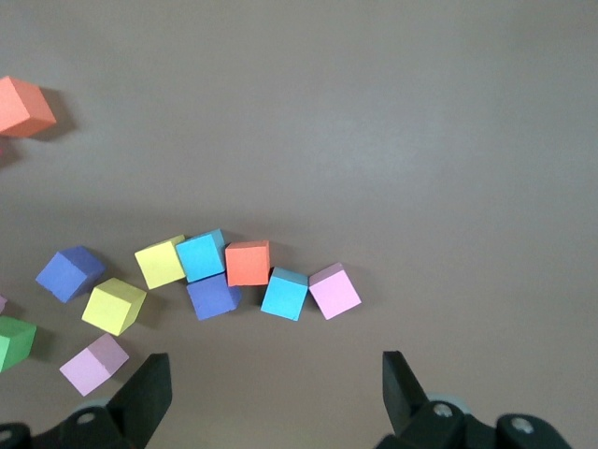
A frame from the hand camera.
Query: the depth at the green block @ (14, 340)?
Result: I'd estimate 22.4 inches.
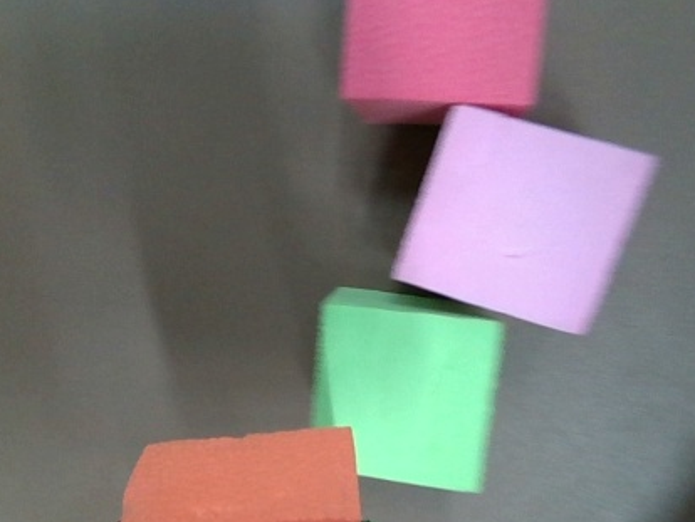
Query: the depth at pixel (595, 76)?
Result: I'd estimate 10.6 inches.
